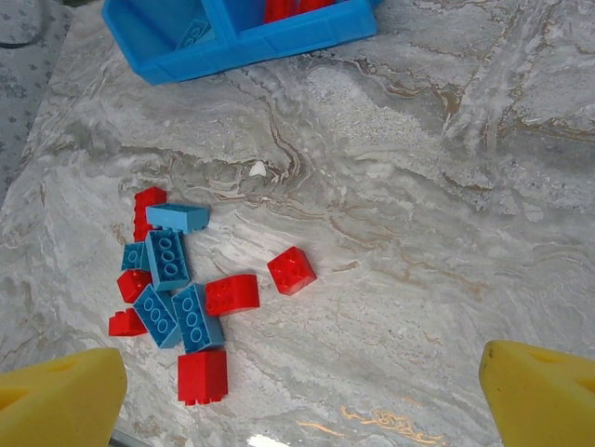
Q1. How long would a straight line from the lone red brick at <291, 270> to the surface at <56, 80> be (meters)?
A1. Around 0.647m.

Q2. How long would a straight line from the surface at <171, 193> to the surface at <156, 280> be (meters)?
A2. Around 0.122m.

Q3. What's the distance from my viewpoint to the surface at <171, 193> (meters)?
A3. Around 0.443m.

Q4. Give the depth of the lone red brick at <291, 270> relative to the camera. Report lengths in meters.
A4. Around 0.316m.

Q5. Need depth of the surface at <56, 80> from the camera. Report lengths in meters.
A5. Around 0.670m.

